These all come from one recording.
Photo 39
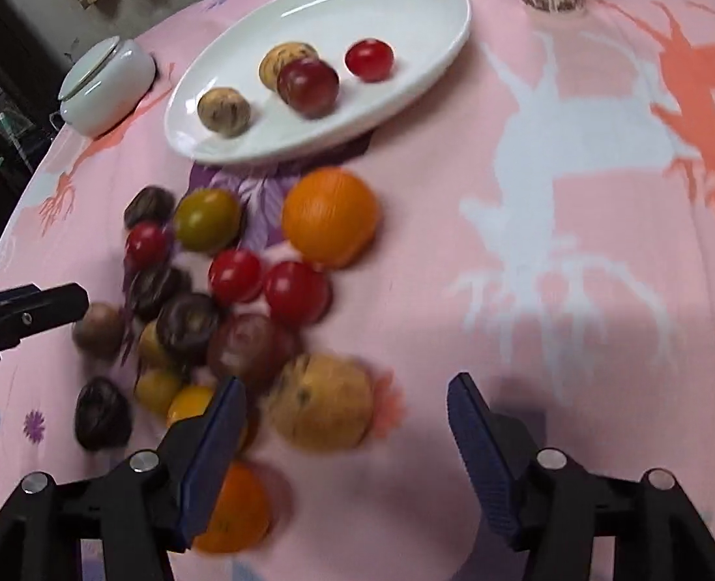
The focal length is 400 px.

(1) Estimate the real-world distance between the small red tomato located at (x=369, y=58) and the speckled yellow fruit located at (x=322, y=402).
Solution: 20.9 cm
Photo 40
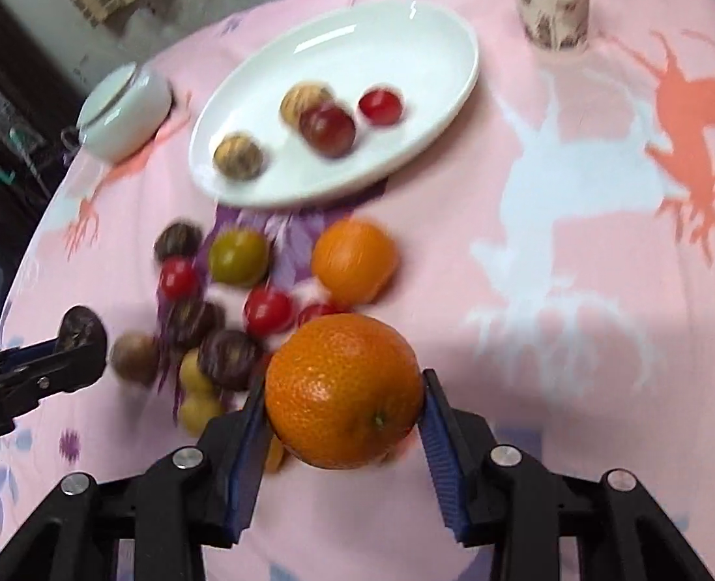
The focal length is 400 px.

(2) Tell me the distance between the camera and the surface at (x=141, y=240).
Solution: 33.7 cm
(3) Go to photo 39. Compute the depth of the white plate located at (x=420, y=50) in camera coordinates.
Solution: 24.9 cm
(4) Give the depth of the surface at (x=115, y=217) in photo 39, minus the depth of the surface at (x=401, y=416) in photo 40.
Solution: 19.8 cm
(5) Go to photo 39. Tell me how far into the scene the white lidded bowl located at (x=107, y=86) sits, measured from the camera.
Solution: 35.4 cm
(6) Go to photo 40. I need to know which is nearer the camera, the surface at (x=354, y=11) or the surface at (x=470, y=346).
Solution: the surface at (x=470, y=346)
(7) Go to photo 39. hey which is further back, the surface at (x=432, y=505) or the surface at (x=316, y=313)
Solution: the surface at (x=316, y=313)
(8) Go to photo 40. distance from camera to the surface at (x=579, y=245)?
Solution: 18.9 cm
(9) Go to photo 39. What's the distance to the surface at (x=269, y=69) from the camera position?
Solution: 24.8 cm
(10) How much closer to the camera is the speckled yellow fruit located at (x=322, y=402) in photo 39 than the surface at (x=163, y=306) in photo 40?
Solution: 13.4 cm
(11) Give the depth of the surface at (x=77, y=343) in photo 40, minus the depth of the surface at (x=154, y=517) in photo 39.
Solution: 10.8 cm
